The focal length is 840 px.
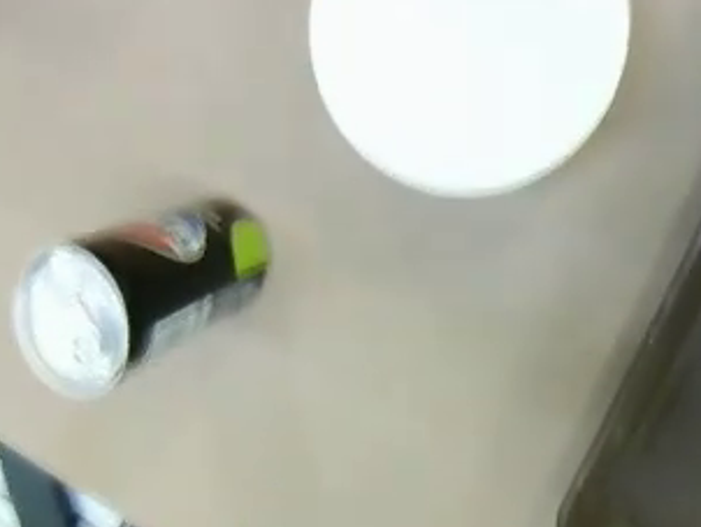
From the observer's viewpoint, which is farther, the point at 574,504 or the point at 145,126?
the point at 145,126

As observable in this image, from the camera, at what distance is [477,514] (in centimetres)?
37.0

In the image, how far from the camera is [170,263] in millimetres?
313

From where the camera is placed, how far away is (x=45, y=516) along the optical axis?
2.145ft

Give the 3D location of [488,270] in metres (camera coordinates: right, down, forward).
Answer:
(0.057, 0.003, 0.347)

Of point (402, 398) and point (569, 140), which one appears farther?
point (402, 398)

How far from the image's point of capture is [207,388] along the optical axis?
0.41 metres

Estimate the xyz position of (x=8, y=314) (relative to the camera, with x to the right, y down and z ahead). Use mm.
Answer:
(-193, 25, 448)

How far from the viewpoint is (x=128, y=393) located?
42.7cm

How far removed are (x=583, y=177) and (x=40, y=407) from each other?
1.044 feet

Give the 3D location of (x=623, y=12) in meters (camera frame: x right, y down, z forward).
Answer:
(0.088, -0.085, 0.263)

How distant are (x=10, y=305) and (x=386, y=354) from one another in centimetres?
22.1

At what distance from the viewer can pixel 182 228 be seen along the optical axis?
0.33 m

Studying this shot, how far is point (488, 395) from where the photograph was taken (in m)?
0.36

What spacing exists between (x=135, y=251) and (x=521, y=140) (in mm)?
142

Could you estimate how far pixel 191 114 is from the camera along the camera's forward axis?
382 mm

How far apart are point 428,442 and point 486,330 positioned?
60mm

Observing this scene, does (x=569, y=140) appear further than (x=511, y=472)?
No

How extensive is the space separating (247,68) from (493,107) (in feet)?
0.43

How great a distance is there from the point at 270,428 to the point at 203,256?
108 mm

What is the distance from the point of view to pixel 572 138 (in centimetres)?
27.7
